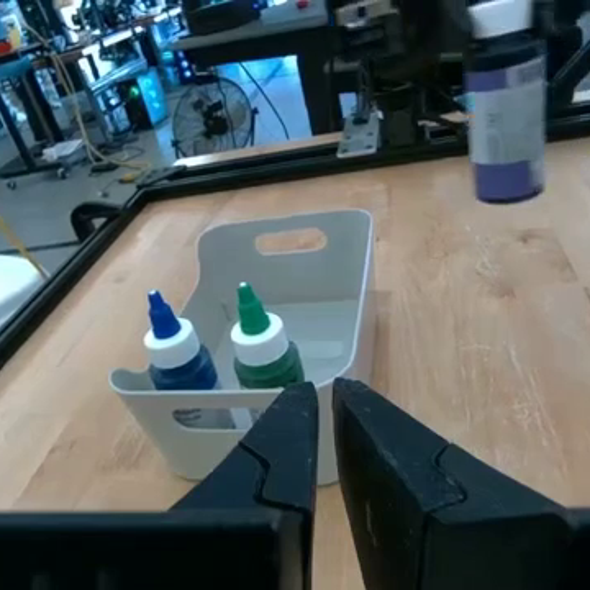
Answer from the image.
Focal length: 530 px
Along the image's horizontal axis, which side of the held bottle @ column 503, row 113 do the jaws fall on?
Answer: left
Does a forward translation of 20 cm carry the gripper's fingertips past the point level with the green-tipped bottle @ column 261, row 343? Reply YES or NO.
Answer: YES.
Which direction on screen, down or up, brings the held bottle @ column 503, row 113 to the blue-tipped bottle @ column 174, row 351?
Answer: down
Seen in the photo, is the green-tipped bottle @ column 261, row 343 positioned left or right of the held bottle @ column 503, row 113?
Answer: left
Assuming the camera doesn't move, which way should the blue-tipped bottle @ column 174, row 351 be pushed sideways so it sits in the horizontal centre of the image?
Answer: right
Relative to the photo, should the held bottle @ column 503, row 113 be pushed down or up so it arrives at the green-tipped bottle @ column 261, row 343?
Answer: down
